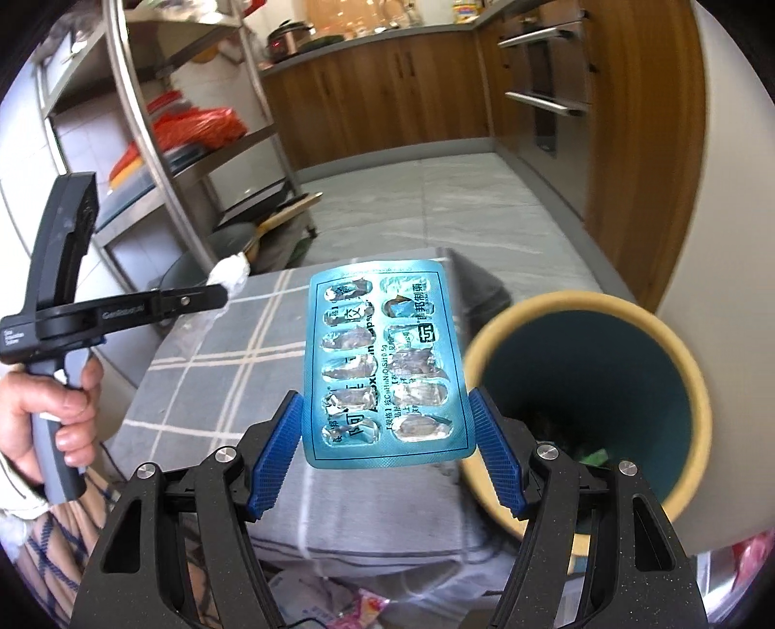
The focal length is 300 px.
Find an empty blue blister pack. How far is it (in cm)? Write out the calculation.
Pixel: (388, 358)
Endpoints: (303, 371), (460, 356)
Span in pixels = √((460 − 303)² + (371 − 356)²) = 158 px
Actual span ≈ 6.6 cm
Depth = focal length × actual span / span in pixels = 300 × 6.6 / 158 = 12.5 cm
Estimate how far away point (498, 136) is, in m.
1.249
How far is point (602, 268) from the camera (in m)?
0.568
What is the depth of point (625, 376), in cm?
26.4
